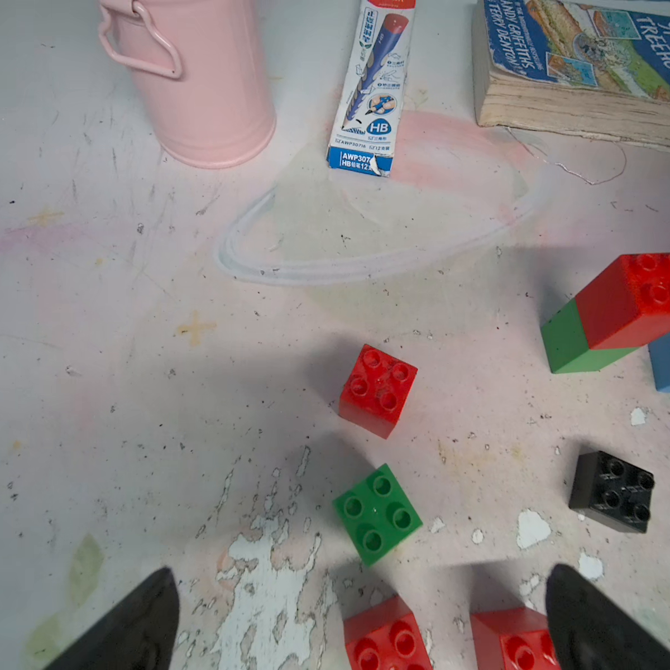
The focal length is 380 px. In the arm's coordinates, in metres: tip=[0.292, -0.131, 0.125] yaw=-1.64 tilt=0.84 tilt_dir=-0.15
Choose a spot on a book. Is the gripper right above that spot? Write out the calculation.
Book: pixel (608, 58)
Where the gripper would land: (341, 541)
Offset right in the image ~ 0.208 m
Offset up in the image ~ 0.333 m
Image right, in the arm's axes = (cos(yaw), sin(yaw)) = (cos(-1.64), sin(-1.64)) = (-0.069, -0.998)
Image up, in the arm's axes = (-sin(yaw), cos(yaw)) = (0.998, -0.069)
Move = offset right * image right + offset up * image up = 0.208 * (-0.069, -0.998) + 0.333 * (0.998, -0.069) = (0.318, -0.231) m
Goal = tip + move = (0.292, -0.131) + (0.318, -0.231) = (0.610, -0.362) m
Distance to move = sqrt(0.318**2 + (-0.231)**2) = 0.393 m
Lined up (within 0.02 m)? 0.393 >= 0.02, so no
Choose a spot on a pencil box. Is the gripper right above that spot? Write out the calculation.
Pencil box: pixel (368, 86)
Where the gripper would land: (341, 541)
Offset right in the image ~ 0.016 m
Offset up in the image ~ 0.310 m
Image right, in the arm's axes = (cos(yaw), sin(yaw)) = (cos(-1.64), sin(-1.64)) = (-0.069, -0.998)
Image up, in the arm's axes = (-sin(yaw), cos(yaw)) = (0.998, -0.069)
Move = offset right * image right + offset up * image up = 0.016 * (-0.069, -0.998) + 0.310 * (0.998, -0.069) = (0.308, -0.037) m
Goal = tip + move = (0.292, -0.131) + (0.308, -0.037) = (0.600, -0.168) m
Distance to move = sqrt(0.308**2 + (-0.037)**2) = 0.310 m
Lined up (within 0.02 m)? 0.310 >= 0.02, so no
